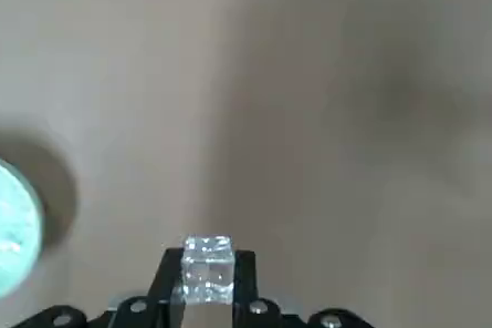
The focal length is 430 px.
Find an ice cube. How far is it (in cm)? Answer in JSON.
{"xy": [207, 266], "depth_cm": 13.1}
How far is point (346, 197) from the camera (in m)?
0.44
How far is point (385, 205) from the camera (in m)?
0.44
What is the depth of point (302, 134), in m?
0.43
